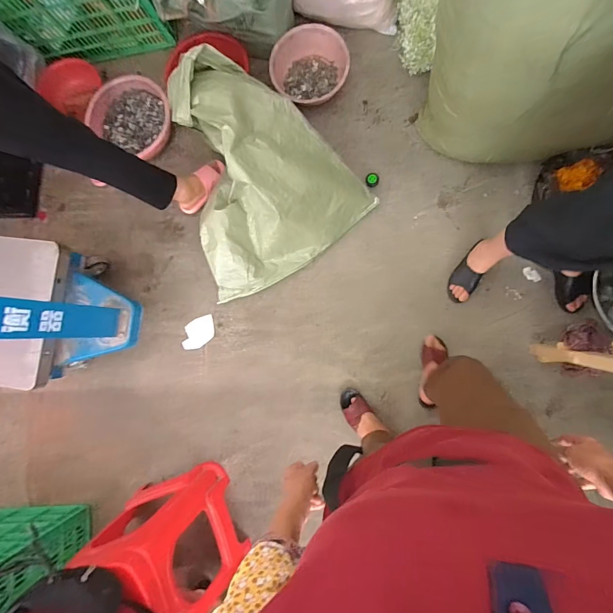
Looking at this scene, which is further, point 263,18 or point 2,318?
point 263,18

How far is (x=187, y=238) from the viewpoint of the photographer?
1400mm

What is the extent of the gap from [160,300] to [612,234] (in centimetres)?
139.2

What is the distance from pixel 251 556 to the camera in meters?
0.438

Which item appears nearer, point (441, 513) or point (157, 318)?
point (441, 513)

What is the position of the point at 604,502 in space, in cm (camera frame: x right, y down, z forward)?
(44.8, 29.4, 50.3)

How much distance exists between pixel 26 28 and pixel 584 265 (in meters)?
2.080

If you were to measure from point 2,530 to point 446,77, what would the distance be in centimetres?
201.5

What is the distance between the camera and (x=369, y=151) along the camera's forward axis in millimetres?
1320

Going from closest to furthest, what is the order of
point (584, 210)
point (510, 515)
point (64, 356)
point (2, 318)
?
point (510, 515) < point (584, 210) < point (2, 318) < point (64, 356)

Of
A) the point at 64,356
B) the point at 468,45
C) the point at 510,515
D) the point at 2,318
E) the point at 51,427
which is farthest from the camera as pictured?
the point at 51,427

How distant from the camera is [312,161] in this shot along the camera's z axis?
1.147 metres

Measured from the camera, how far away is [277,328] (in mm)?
1326

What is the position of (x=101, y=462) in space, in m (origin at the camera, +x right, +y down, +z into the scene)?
(-0.796, 0.607, 1.416)

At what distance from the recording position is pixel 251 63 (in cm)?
131.7

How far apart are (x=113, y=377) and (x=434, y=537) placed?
4.812 ft

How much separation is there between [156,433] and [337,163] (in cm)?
121.6

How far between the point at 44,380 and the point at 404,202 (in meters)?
1.393

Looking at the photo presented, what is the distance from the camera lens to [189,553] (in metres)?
1.290

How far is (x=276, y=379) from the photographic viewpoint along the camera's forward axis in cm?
131.3

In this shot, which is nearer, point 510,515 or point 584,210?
point 510,515

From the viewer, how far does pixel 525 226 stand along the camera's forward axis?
853 mm

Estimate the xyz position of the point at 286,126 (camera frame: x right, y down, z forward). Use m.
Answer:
(-0.063, -0.578, 1.122)
